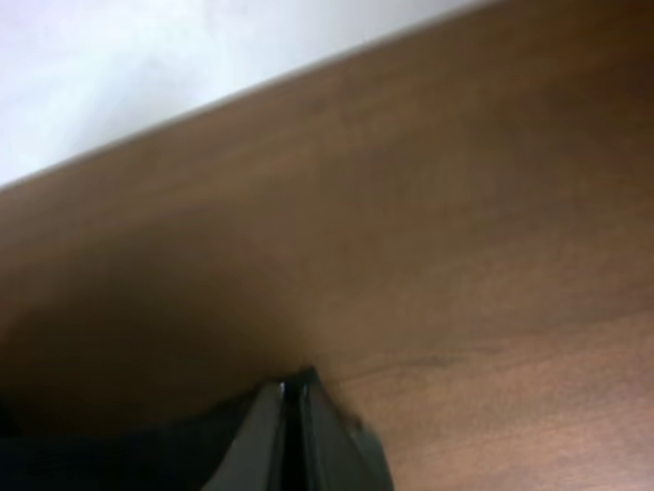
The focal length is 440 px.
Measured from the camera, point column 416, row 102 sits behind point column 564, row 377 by 137mm.
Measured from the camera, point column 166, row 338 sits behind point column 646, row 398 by 101mm.
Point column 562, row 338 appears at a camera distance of 432mm.
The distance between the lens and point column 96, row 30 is 470mm.
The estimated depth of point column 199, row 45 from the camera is 526mm.
